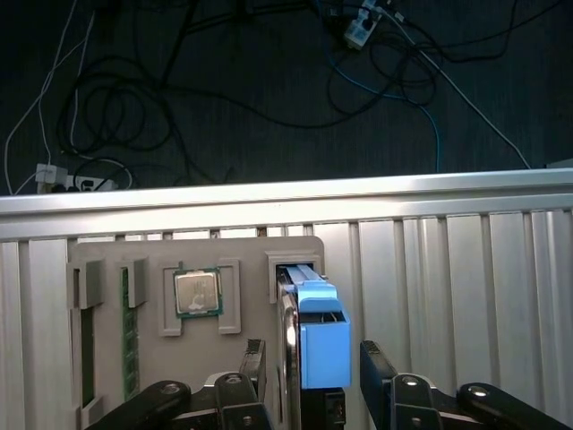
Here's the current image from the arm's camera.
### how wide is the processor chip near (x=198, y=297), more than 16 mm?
Yes.

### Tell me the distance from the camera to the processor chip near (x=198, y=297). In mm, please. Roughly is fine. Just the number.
281

